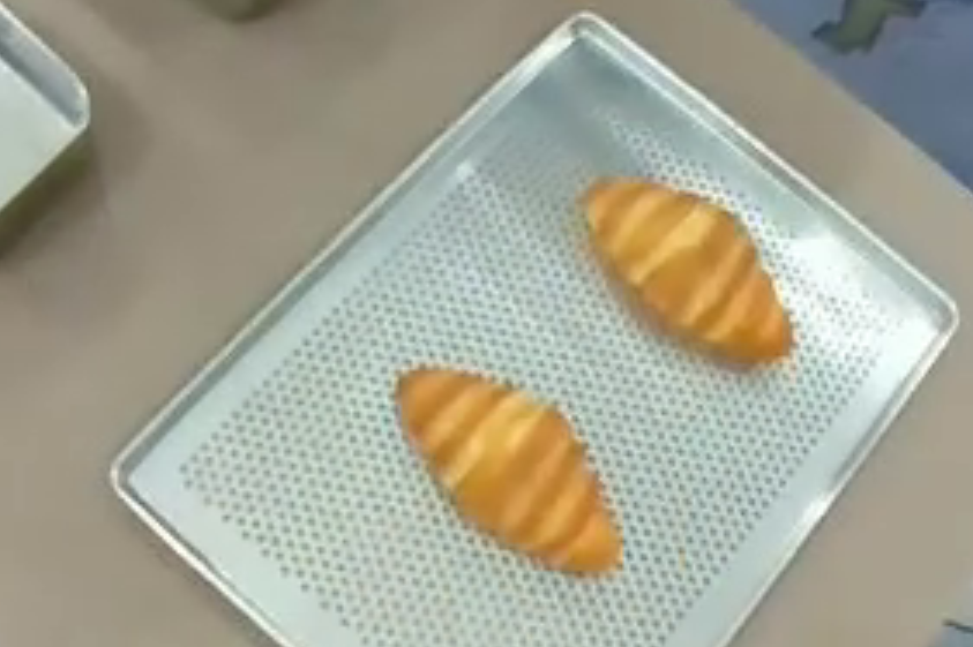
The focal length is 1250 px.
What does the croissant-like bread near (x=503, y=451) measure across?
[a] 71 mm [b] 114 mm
[a]

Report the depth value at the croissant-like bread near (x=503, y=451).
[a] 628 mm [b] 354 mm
[a]

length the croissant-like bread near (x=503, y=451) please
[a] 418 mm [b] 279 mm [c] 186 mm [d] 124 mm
[d]

